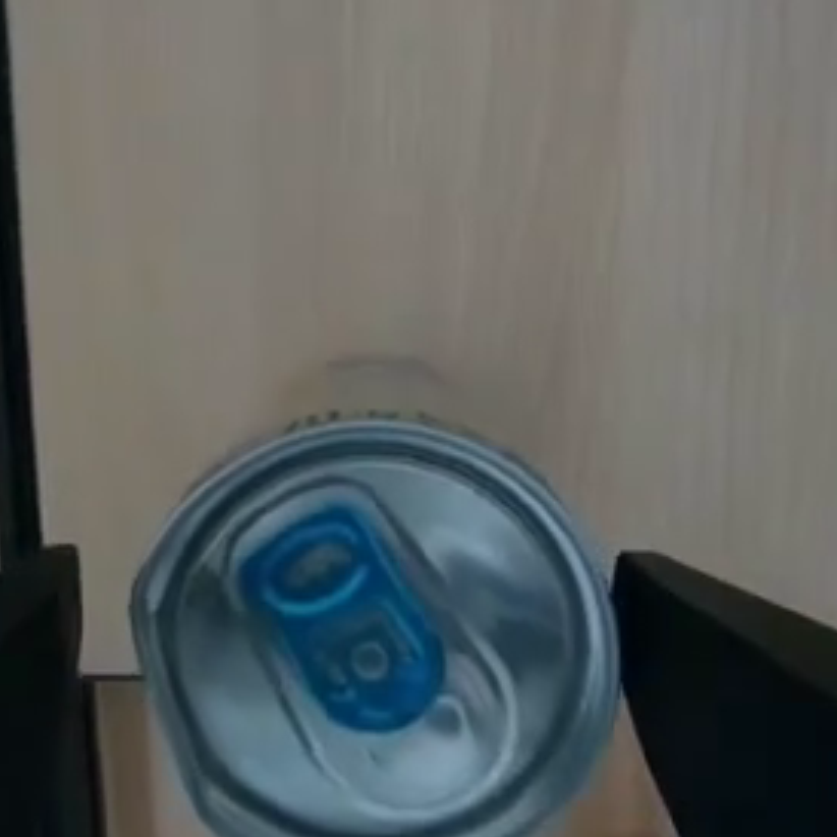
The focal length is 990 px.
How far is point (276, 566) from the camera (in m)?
0.10
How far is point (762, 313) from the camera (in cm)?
22.1
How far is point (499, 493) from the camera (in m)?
0.10
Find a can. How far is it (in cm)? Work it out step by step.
Location: (371, 606)
Edges: (214, 471), (530, 828)
Size in pixels = √((530 - 214)² + (828 - 471)²) = 477 px
Physical size ≈ 5.1 cm
Distance = focal length × physical size / size in pixels = 990 × 5.1 / 477 = 10.6 cm
